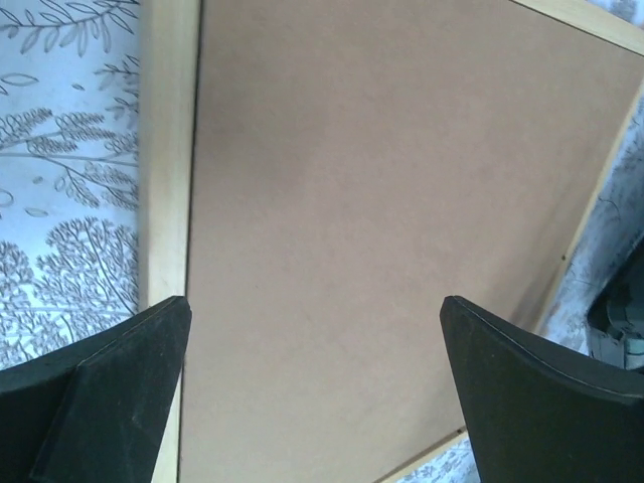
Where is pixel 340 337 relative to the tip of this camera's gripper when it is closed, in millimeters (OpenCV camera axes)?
(13, 41, 125)

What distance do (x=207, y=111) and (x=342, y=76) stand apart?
2.59 inches

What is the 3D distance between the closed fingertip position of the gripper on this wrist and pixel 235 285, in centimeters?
7.3

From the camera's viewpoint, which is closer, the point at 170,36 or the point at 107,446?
the point at 107,446

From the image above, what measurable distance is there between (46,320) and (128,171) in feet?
0.222

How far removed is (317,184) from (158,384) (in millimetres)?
125

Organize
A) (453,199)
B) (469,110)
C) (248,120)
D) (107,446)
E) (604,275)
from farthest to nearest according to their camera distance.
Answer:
(604,275), (453,199), (469,110), (248,120), (107,446)

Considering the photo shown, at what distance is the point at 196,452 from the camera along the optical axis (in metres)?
0.243

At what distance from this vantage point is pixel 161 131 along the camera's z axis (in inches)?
6.33

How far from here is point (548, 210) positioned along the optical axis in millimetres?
373

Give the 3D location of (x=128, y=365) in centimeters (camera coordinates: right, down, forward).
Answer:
(-4.5, 2.9, 9.9)

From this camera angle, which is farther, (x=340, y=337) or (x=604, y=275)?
(x=604, y=275)

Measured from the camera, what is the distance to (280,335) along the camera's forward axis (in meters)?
0.242

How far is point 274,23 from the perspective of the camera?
173mm

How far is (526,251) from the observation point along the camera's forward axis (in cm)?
37.9

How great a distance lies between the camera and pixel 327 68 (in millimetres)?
192

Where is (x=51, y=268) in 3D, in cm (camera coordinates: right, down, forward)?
(-10.2, 1.0, 16.3)

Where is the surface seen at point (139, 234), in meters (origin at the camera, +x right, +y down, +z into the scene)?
(-0.075, -0.003, 0.178)

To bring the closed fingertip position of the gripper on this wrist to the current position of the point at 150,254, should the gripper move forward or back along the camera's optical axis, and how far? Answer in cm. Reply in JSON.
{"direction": "forward", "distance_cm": 2.9}

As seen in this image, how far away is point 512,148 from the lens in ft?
0.981

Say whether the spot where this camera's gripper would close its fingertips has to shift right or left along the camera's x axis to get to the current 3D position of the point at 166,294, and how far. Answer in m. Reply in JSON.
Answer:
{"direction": "left", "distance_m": 0.067}

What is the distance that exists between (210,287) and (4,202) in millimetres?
86

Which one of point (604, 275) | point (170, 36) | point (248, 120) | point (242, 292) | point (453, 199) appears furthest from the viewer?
point (604, 275)

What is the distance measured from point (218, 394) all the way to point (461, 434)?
0.344 metres

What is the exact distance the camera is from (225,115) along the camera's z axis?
6.84 inches

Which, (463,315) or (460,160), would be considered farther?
(460,160)

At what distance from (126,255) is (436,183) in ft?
0.589
